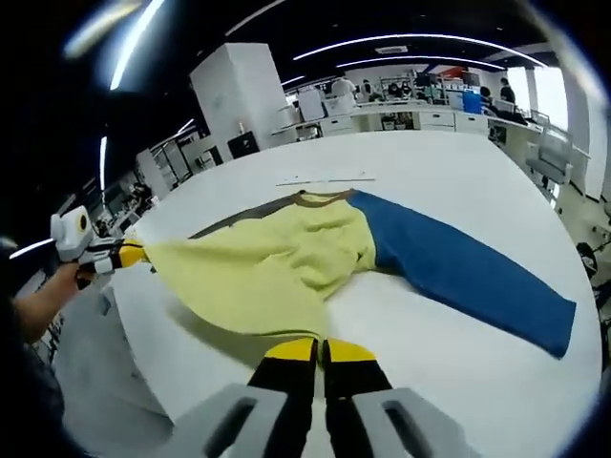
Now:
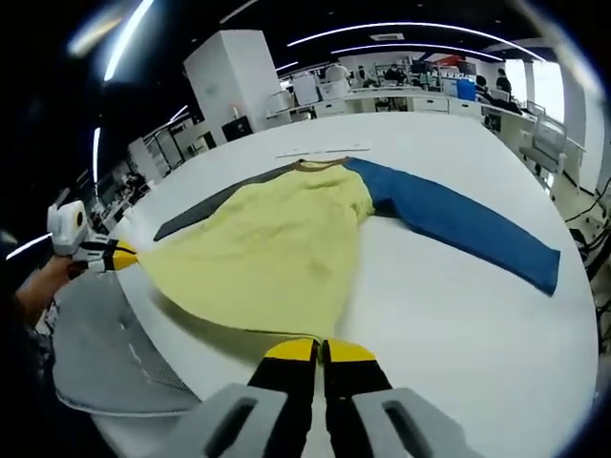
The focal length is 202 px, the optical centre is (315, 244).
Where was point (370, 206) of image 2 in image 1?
[373, 256]
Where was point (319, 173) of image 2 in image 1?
[320, 209]
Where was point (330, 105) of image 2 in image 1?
[336, 121]
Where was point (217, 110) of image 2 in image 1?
[223, 124]
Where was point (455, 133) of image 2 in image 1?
[465, 155]
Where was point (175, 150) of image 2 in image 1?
[182, 162]
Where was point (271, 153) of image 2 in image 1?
[273, 178]
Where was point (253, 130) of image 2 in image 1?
[259, 147]
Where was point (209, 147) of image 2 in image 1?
[216, 163]
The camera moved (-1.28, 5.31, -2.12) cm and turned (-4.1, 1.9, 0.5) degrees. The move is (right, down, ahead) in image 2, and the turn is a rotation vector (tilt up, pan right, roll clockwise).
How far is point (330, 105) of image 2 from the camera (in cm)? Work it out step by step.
In image 1: (336, 121)
Lens distortion: too large to triangulate
Depth ~ 195.1 cm
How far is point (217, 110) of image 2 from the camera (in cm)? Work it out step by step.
In image 1: (223, 124)
Lens distortion: too large to triangulate
Depth ~ 237.0 cm
